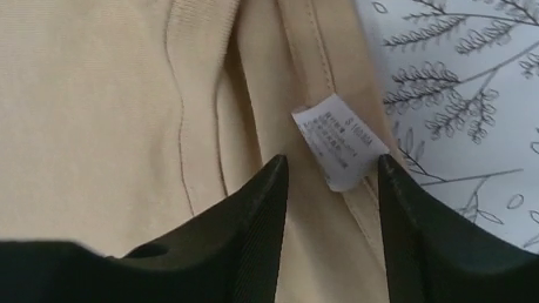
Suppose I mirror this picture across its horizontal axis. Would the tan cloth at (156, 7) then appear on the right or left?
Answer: Left
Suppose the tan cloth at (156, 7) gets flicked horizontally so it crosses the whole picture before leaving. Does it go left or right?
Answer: Right
